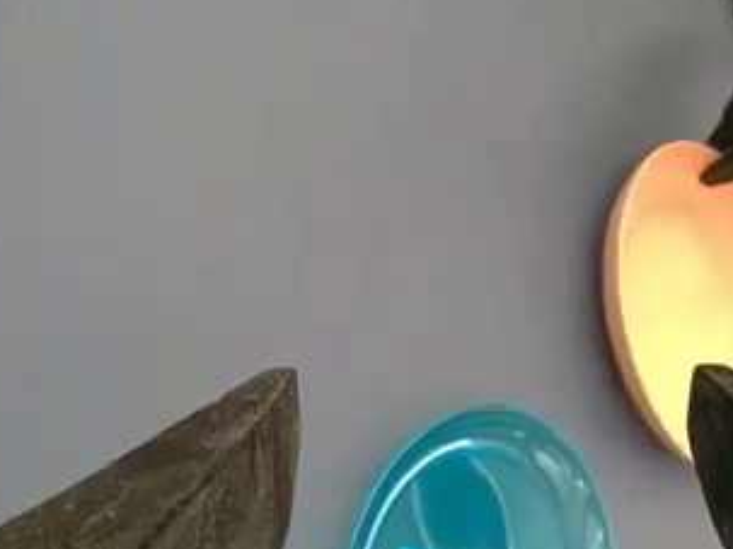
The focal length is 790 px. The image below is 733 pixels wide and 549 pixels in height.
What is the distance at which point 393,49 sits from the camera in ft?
1.17

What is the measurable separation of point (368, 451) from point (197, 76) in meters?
0.16

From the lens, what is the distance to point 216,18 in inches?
11.99

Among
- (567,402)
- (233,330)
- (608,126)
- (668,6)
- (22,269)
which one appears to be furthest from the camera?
(668,6)

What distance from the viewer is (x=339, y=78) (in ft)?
1.10

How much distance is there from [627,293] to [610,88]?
12.4cm

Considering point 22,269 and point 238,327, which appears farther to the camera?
point 238,327

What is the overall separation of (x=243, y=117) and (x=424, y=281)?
10.4cm

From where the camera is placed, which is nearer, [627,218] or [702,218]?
[627,218]

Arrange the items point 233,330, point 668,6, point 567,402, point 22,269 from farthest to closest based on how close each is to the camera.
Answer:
point 668,6 → point 567,402 → point 233,330 → point 22,269

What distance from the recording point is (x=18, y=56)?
26.0cm

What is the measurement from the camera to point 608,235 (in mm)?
405

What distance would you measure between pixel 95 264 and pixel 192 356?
0.145 feet

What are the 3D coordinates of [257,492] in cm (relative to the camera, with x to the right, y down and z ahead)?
(-1.2, 2.4, 8.7)

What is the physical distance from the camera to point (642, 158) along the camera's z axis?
1.501 feet

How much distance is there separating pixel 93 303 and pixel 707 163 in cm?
36.4

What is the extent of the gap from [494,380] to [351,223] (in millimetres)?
101

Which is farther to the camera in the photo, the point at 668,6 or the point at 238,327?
the point at 668,6

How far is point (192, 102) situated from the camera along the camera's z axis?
29.3 centimetres

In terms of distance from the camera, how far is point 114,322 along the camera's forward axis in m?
0.26

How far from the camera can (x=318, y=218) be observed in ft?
1.04

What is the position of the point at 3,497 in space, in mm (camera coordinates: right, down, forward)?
(-105, 65, 236)

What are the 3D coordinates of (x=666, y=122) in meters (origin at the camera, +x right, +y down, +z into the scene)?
(0.190, -0.096, 0.480)
